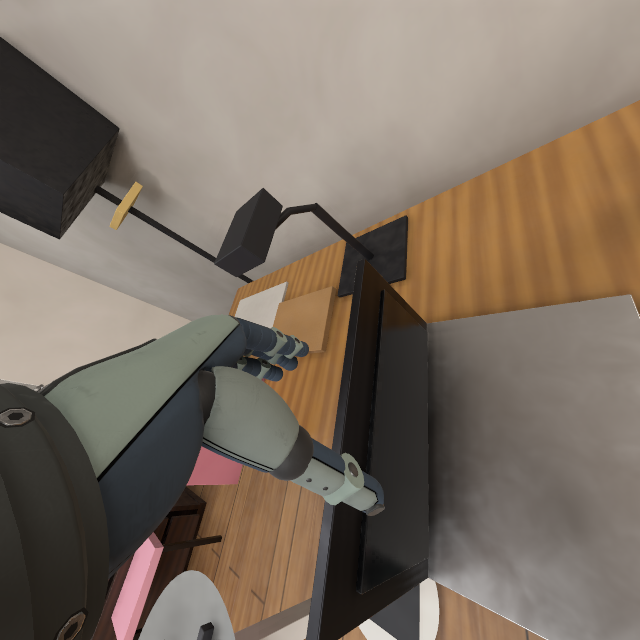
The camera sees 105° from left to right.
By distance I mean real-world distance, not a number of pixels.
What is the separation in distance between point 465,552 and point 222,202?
58.70 inches

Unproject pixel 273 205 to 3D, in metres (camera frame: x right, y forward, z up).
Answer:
(-0.089, 0.467, 0.218)

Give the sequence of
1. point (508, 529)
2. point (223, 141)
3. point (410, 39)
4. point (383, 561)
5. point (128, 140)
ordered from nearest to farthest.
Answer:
point (383, 561) < point (508, 529) < point (410, 39) < point (223, 141) < point (128, 140)

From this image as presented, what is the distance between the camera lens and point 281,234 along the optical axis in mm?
1406

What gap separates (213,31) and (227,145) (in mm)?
322

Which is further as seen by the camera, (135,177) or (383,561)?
(135,177)

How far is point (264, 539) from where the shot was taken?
4.940 feet

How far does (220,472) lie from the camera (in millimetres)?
710

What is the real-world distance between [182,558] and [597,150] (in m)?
2.846

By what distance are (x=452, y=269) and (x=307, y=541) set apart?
1559 millimetres

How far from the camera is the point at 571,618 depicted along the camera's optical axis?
27.4 centimetres

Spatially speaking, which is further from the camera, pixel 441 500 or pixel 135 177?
pixel 135 177

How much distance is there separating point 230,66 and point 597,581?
1322mm

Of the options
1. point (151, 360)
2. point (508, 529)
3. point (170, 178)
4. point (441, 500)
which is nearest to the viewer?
point (151, 360)

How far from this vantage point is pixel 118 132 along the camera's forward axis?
1.016 m

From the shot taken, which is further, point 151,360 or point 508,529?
point 508,529

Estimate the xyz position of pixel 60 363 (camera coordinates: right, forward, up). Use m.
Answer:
(-0.997, 0.941, -0.167)

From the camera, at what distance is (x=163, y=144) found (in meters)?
1.033

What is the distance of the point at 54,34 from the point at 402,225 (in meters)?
1.234

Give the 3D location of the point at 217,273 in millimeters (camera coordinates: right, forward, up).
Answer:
(-808, 1933, 367)

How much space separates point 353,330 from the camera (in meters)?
0.329

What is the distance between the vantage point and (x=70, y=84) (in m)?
0.885

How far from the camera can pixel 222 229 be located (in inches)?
57.22
